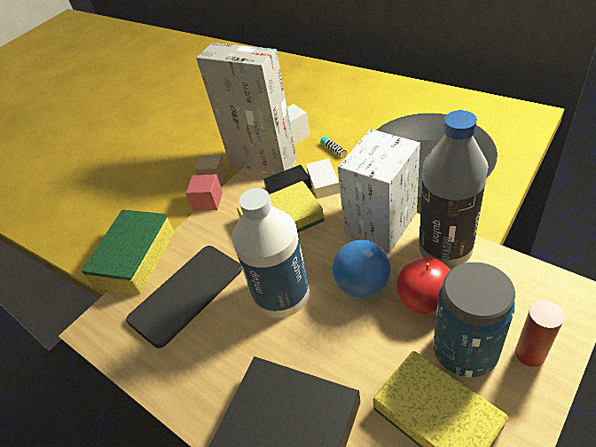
> How far back from the lens is the spot at pixel 294,175, in cm? Number only.
71.6
> farther from camera: the sponge seen at 436,407 or the ball seen at 361,269?
ball
> From the camera's point of view, which is nearer: the spot at pixel 154,9 or the bottle seen at 452,192?
bottle seen at 452,192
> which is deeper the box seen at 249,105 or the spot at pixel 258,345
box seen at 249,105
> Where along the depth axis is the spot at pixel 99,430, counting from the camera, in cm? Number only.
143.7
